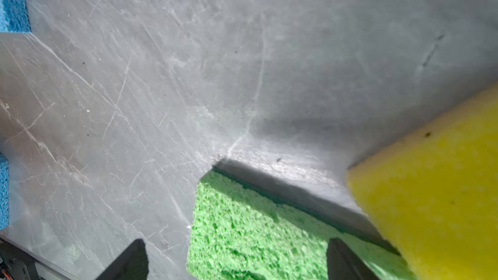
Left or right of the gripper: the thick yellow sponge at (465, 192)? Answer: right
which direction should the robot hand go, and how much, to face the green sponge at (256, 256) straight on Answer: right 13 millimeters, then down 38 millimeters
i need the depth for the green sponge at (256, 256) Answer: around 132 millimeters
